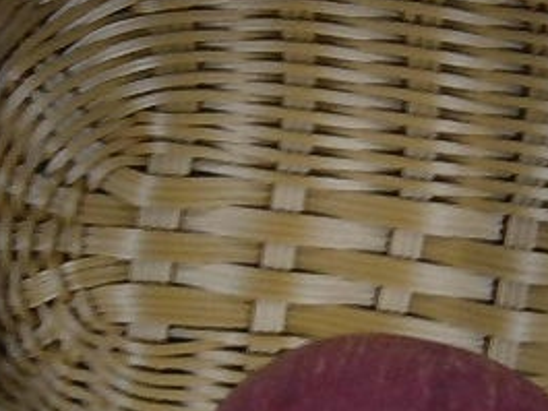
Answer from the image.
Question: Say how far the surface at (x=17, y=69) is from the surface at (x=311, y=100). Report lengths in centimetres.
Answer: That's roughly 7.7 cm.

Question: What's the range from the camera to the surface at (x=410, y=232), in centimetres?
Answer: Approximately 26.6 cm.

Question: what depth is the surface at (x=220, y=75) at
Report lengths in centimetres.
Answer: Looks like 25.5 cm.

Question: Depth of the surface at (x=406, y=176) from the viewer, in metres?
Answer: The surface at (x=406, y=176) sits about 0.263 m away.

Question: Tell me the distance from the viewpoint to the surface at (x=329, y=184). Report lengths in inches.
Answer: It's roughly 10.3 in from the lens.

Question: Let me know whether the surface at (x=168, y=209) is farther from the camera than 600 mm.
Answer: Nope

